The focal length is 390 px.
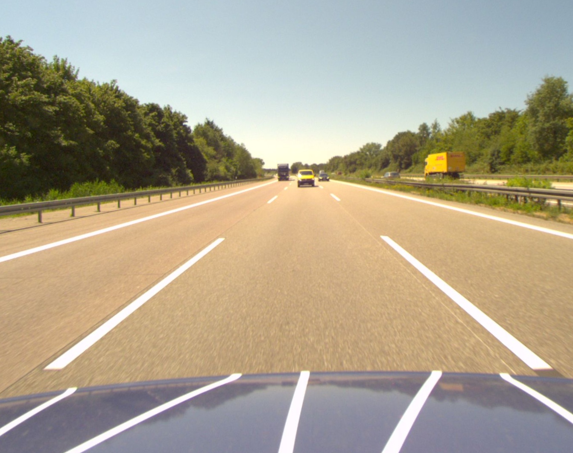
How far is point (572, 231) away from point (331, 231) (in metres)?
6.17

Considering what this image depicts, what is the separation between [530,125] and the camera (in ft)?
175

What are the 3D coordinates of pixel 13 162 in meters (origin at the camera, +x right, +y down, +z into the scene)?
(-15.98, -3.84, 23.43)

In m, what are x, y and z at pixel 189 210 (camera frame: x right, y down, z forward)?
(-4.58, -0.85, 18.91)

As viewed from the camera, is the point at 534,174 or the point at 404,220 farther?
the point at 534,174

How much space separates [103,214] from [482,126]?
72273mm

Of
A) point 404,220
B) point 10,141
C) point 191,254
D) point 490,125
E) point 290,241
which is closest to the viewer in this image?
point 191,254

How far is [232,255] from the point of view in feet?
26.7

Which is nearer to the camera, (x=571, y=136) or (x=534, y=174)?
(x=571, y=136)

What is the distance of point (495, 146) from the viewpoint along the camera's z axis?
195 ft

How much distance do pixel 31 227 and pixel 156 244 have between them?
24.0 feet

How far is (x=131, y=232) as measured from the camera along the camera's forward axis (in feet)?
40.1

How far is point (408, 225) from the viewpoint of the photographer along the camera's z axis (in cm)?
1134

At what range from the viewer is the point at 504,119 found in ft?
226

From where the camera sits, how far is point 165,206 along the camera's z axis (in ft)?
70.5

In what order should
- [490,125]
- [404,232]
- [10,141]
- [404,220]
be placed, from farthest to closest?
[490,125] → [10,141] → [404,220] → [404,232]

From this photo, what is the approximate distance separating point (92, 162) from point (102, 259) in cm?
3108

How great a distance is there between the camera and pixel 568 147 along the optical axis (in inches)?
1774

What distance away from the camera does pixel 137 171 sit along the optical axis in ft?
144

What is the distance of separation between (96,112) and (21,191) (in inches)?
613

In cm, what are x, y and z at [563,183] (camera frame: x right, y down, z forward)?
(2657, -415, 3560)

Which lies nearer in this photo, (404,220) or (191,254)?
(191,254)

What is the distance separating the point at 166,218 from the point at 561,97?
172ft
